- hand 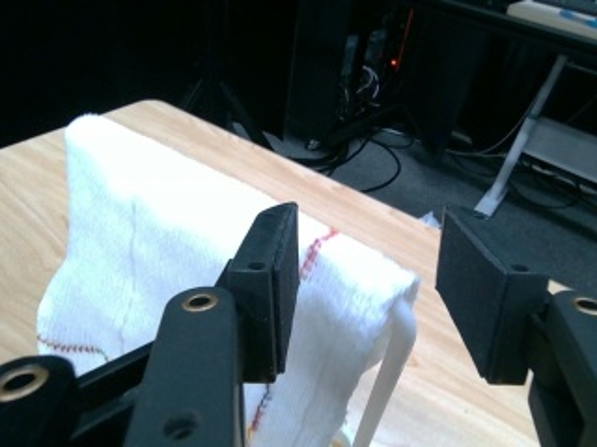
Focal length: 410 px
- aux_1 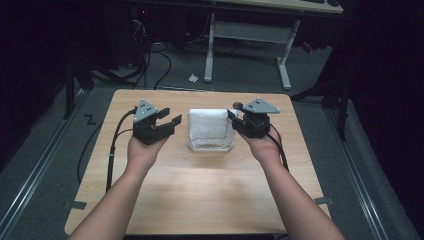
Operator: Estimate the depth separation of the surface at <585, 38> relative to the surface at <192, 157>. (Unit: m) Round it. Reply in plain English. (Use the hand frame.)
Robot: It's 0.3 m farther away.
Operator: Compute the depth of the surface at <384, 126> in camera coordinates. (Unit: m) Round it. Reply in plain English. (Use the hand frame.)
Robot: Somewhere near 2.0 m.
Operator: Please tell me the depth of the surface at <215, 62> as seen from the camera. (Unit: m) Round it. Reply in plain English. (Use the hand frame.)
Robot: Roughly 1.4 m from the viewpoint.
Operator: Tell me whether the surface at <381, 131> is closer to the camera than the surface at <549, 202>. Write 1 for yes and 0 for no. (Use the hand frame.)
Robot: 0
